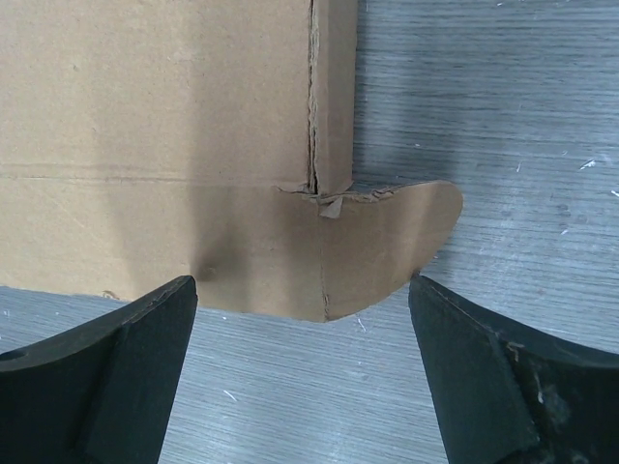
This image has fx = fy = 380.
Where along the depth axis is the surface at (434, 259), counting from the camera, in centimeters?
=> 17.9 cm
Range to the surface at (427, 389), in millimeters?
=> 195 mm
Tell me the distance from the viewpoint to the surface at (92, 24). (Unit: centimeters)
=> 12.9 cm
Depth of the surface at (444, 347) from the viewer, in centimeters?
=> 11.1 cm
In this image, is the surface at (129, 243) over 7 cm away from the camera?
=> yes
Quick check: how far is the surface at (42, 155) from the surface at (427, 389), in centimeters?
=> 20.5 cm
